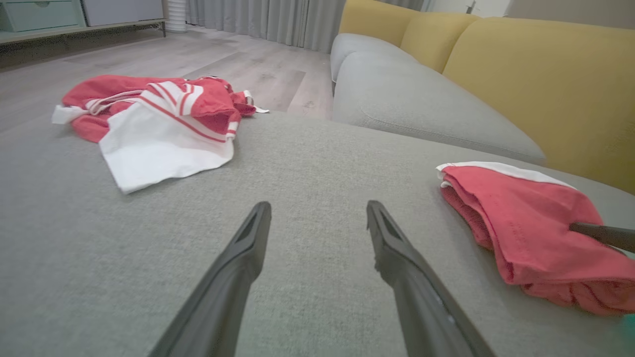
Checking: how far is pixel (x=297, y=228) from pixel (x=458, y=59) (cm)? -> I get 155.2cm.
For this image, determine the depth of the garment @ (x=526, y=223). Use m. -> Approximately 0.183m.
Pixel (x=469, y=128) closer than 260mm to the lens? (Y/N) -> N
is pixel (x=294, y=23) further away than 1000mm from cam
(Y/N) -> Y
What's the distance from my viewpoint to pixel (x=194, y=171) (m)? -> Approximately 0.233m.
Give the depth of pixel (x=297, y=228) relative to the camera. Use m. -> About 0.201m.
